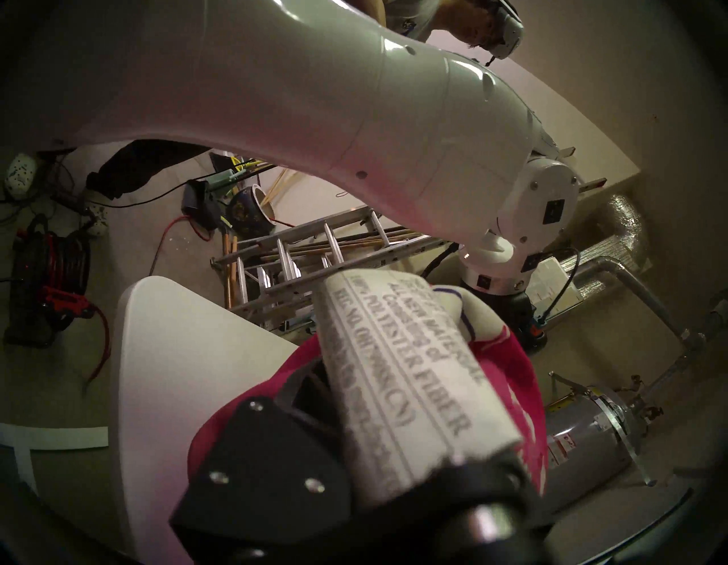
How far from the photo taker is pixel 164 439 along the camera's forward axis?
19.3 cm

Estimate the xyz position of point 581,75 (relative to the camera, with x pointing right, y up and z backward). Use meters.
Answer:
(1.897, 1.709, -1.865)

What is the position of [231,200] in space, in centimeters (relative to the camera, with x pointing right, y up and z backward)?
(-95.3, 55.4, -197.3)

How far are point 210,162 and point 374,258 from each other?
1.72 metres

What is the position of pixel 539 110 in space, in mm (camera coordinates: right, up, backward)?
(1596, 1468, -2165)

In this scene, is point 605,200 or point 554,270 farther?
point 605,200

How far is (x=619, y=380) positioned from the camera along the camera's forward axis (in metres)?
1.83

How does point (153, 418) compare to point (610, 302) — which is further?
point (610, 302)

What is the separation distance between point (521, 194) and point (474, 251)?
0.08 meters

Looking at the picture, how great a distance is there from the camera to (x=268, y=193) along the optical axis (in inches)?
93.70

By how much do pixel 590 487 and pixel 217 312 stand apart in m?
2.25

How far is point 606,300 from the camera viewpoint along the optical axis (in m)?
2.09

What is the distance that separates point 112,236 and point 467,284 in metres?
1.43

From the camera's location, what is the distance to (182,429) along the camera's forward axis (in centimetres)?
21.6

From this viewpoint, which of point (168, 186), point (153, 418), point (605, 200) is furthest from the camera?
point (605, 200)

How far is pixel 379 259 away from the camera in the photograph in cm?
164.0

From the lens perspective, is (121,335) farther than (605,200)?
No

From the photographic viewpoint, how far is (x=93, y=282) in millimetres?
891

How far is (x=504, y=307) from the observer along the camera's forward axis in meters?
0.27

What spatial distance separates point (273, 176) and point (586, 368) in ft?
10.55

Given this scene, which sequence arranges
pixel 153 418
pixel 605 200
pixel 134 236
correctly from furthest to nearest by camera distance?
pixel 605 200 > pixel 134 236 > pixel 153 418

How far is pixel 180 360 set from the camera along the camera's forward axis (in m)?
0.25

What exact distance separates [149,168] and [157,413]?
44.17 inches
